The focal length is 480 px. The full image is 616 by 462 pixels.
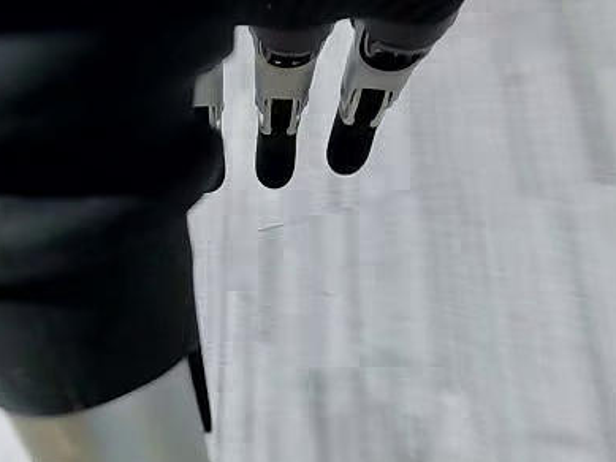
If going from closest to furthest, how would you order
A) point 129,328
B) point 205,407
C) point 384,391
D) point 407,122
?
point 129,328 → point 205,407 → point 384,391 → point 407,122

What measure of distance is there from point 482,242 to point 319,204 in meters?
0.228

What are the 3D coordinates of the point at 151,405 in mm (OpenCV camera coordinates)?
(-23, 26, 68)

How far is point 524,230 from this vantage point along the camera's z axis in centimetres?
56.0

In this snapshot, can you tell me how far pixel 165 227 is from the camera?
0.199ft

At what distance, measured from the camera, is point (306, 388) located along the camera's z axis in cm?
62.0

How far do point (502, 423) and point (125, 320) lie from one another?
53.6cm

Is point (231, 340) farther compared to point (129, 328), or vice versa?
point (231, 340)

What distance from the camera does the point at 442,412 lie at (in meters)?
0.538

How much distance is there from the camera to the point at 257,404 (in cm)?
64.9

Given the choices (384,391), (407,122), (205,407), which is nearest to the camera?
(205,407)

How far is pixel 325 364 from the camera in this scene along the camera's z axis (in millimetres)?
618

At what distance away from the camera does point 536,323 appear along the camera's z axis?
52.7 cm

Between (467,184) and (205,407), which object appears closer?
(205,407)

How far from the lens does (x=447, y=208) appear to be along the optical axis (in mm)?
608

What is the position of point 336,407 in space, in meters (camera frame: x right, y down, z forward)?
(0.035, 0.222, 0.592)

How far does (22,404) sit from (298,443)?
23.53 inches

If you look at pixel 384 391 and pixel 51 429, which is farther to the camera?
pixel 384 391

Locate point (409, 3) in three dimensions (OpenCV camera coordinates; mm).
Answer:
(15, -35, 78)

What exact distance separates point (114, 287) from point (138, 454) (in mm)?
30

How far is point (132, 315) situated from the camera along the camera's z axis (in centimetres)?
6.1

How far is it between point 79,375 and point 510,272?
0.553m

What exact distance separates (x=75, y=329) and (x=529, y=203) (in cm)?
57.8
